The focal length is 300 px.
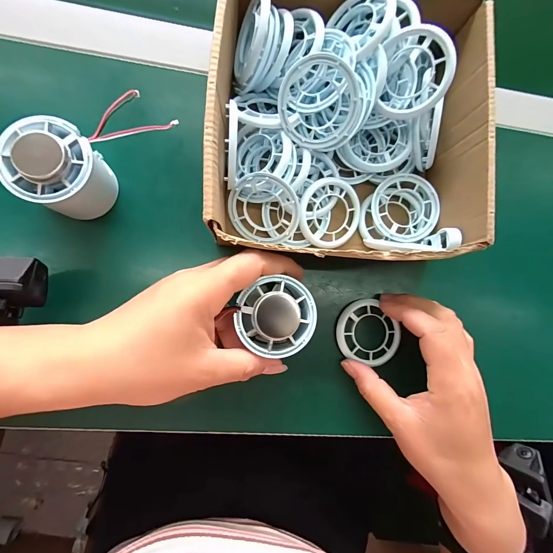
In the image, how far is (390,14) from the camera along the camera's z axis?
205 millimetres

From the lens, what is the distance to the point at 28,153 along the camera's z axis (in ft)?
0.593

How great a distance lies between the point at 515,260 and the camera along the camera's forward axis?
0.342 m

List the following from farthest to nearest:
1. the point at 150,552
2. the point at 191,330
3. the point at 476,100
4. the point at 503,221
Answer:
the point at 503,221
the point at 476,100
the point at 150,552
the point at 191,330

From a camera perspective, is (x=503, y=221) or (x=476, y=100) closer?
(x=476, y=100)

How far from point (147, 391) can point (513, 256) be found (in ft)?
1.306

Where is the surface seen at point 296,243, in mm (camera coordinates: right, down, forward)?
(17, -28, 253)

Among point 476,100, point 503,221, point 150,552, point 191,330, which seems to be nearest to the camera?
point 191,330

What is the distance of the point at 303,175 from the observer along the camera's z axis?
0.231 m

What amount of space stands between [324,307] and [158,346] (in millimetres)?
143

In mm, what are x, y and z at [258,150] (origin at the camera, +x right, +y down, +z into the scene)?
(-15, -104, 247)

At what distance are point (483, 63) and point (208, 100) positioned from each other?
199mm

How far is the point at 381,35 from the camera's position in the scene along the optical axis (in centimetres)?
20.7

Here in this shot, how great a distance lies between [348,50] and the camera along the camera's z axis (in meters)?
0.212

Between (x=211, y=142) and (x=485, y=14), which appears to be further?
(x=485, y=14)

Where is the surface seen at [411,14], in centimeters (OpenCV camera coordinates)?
(9.7, -18.8, 21.4)

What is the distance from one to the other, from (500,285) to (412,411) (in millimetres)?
238

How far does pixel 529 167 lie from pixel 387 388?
0.987 feet

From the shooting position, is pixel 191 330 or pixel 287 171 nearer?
pixel 191 330

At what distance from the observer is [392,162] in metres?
0.243

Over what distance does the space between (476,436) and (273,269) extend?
174mm

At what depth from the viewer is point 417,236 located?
0.827ft

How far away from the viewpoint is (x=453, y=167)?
24.2 centimetres
